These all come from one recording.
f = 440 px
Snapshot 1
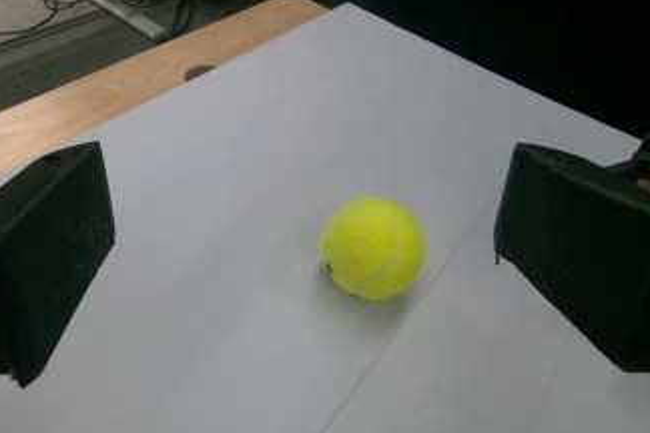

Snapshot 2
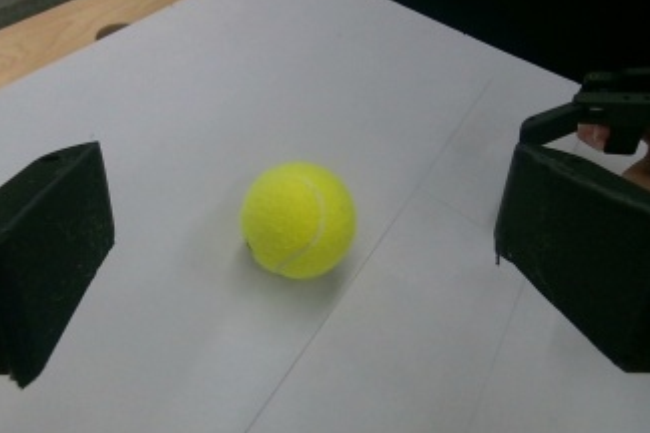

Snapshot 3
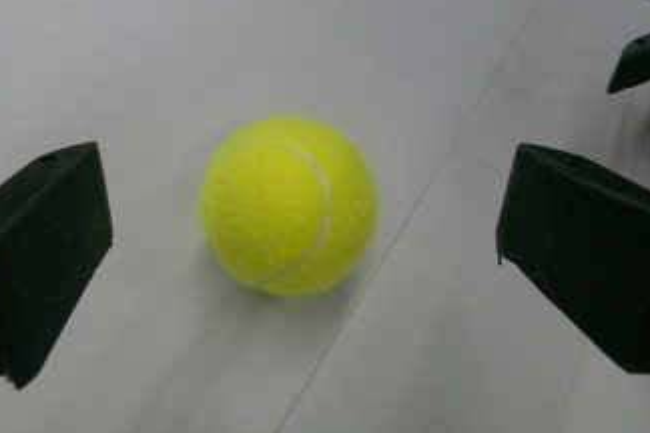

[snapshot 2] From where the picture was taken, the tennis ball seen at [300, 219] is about 22 cm away.
